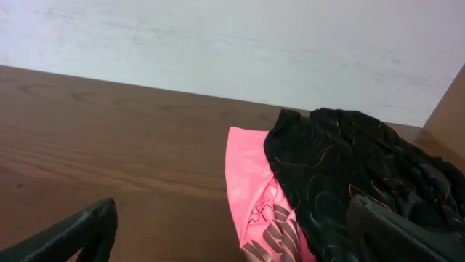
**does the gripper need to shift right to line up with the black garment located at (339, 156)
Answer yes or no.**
Yes

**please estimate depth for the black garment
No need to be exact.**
0.40 m

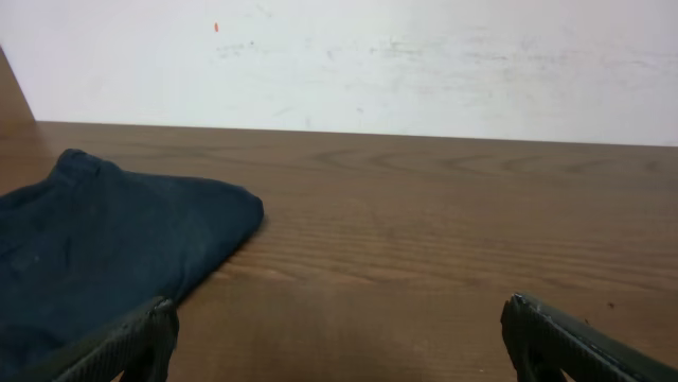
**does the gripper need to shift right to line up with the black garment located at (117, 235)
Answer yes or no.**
No

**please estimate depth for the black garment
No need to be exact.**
0.30 m

